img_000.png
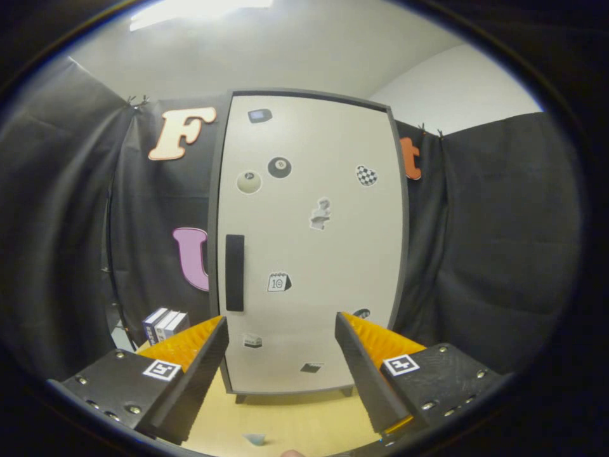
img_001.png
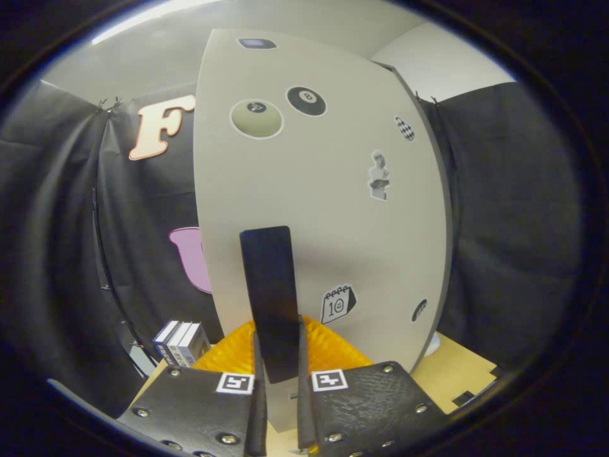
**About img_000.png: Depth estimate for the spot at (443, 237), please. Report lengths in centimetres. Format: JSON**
{"result_cm": 105.1}

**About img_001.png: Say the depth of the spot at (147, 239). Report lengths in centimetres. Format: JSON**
{"result_cm": 59.9}

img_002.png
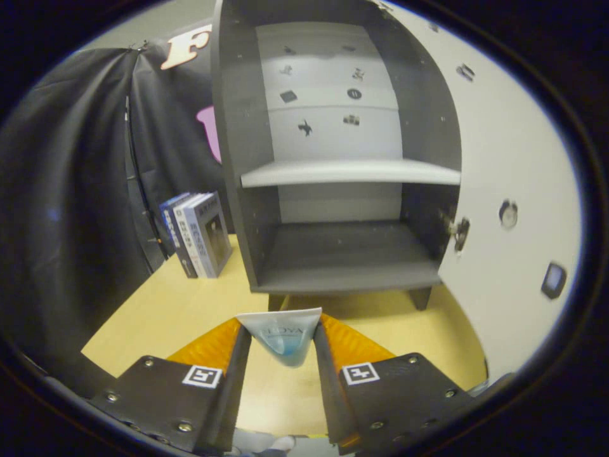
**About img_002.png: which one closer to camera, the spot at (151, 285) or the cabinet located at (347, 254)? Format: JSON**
{"result": "cabinet located at (347, 254)"}

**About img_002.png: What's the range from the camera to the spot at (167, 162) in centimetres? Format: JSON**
{"result_cm": 64.4}

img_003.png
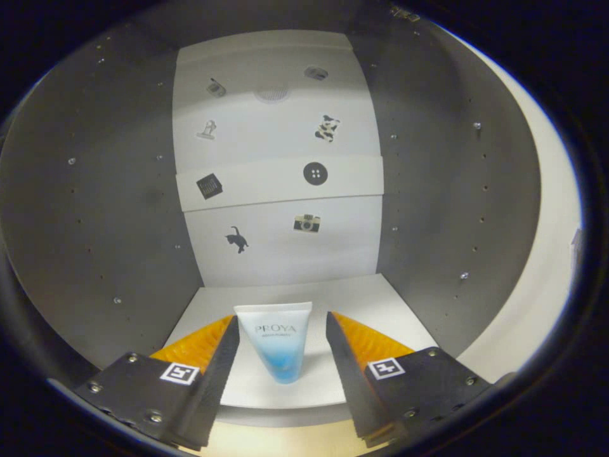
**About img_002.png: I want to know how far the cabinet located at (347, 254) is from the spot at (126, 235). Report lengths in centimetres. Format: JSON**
{"result_cm": 89.0}

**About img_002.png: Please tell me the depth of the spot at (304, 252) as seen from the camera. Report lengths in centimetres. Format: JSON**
{"result_cm": 43.7}

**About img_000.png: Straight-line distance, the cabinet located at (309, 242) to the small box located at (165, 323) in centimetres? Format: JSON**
{"result_cm": 54.7}

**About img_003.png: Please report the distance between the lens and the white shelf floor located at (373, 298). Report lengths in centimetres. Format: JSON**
{"result_cm": 29.8}

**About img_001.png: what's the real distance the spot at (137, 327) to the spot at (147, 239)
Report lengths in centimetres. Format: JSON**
{"result_cm": 45.3}

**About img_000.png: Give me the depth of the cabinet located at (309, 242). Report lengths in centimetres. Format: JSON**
{"result_cm": 35.4}

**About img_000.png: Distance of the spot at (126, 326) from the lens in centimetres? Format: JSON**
{"result_cm": 59.5}

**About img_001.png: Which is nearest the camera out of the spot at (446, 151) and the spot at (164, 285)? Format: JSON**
{"result": "spot at (164, 285)"}

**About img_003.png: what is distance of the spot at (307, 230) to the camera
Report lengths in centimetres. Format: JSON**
{"result_cm": 34.4}

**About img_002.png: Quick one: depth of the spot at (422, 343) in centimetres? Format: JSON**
{"result_cm": 31.0}

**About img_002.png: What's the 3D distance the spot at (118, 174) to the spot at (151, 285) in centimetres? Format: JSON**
{"result_cm": 55.5}

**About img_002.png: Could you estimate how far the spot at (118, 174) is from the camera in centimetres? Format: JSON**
{"result_cm": 57.4}

